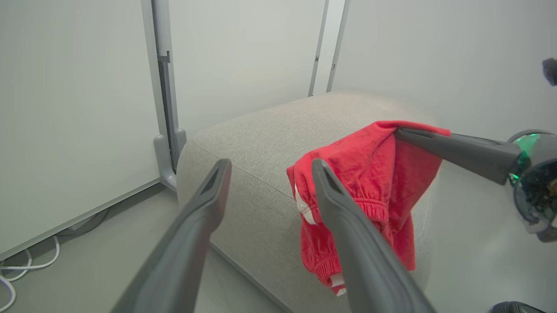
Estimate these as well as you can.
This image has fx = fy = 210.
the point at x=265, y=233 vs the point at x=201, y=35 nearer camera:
point at x=265, y=233
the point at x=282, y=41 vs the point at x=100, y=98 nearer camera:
point at x=100, y=98
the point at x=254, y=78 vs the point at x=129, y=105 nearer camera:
point at x=129, y=105
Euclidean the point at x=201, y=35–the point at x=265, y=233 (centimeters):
67
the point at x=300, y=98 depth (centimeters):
143
